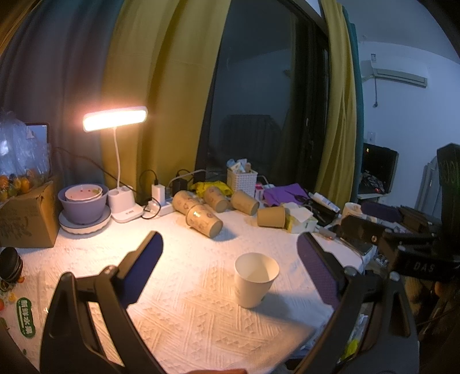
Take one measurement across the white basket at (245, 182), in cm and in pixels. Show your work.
True size: about 12.0 cm
Opposite edges: (227, 179), (255, 184)
Size in pixels = sqrt((255 - 227)^2 + (184 - 179)^2) = 28 px
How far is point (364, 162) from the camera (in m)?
1.540
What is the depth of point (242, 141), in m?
0.911
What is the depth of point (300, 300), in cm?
26.3
